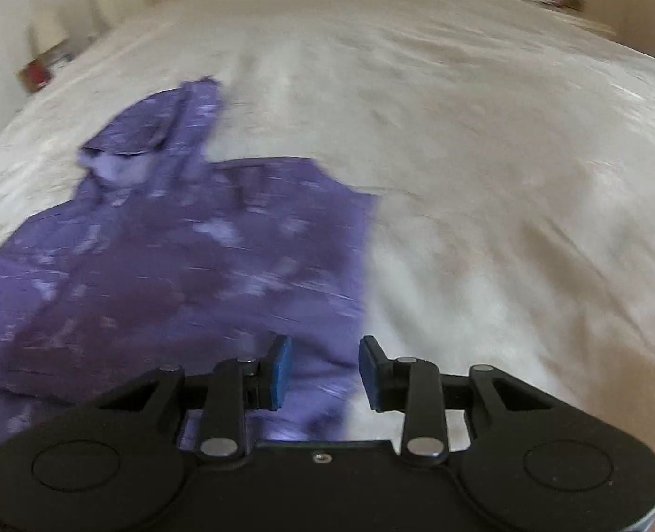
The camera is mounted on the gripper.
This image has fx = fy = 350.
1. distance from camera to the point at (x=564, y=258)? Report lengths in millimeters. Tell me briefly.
Along the camera's viewing axis, the point at (x=564, y=258) is 187mm out.
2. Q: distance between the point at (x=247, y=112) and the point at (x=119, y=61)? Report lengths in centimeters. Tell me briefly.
The distance separating the point at (x=247, y=112) and the point at (x=119, y=61) is roughly 69.4cm.
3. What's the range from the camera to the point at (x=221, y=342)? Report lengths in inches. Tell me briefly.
From the viewpoint of this photo, the point at (x=221, y=342) is 8.0in away.
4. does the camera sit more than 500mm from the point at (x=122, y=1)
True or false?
true
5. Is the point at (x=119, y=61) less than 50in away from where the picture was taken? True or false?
true
